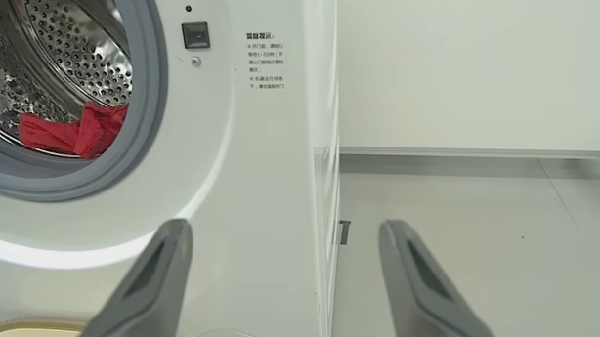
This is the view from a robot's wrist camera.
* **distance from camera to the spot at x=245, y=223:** 43cm
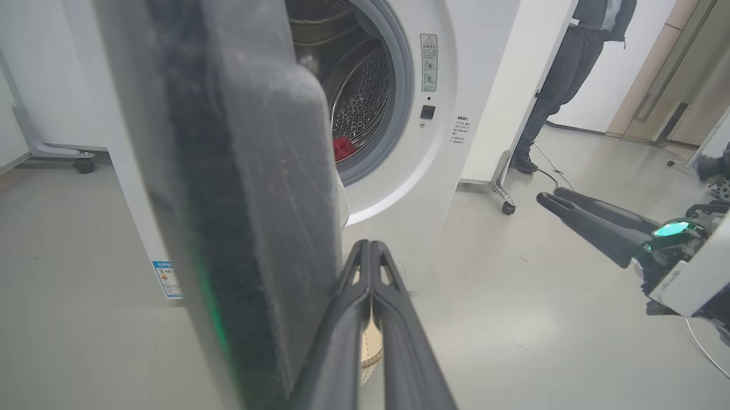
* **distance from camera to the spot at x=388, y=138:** 45cm
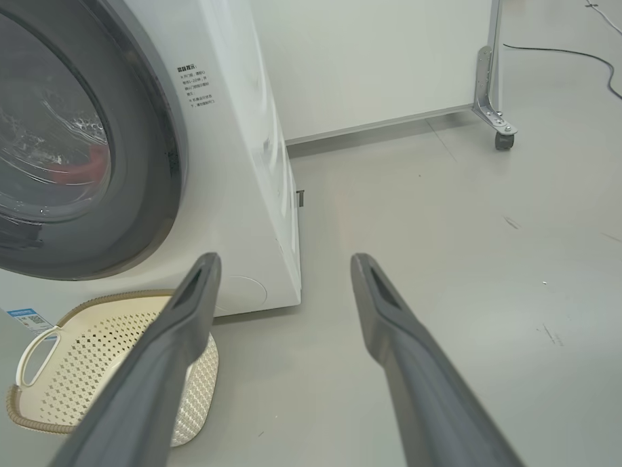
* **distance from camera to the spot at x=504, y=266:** 64cm
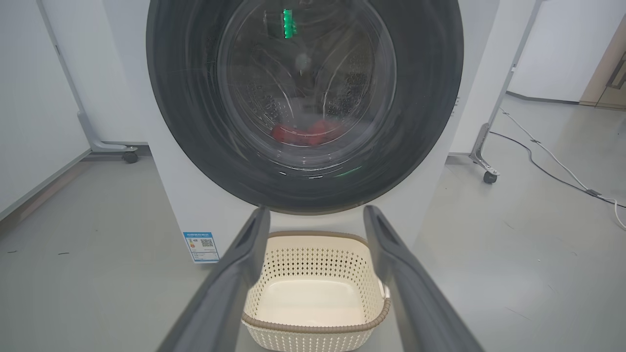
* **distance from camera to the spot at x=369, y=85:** 41cm
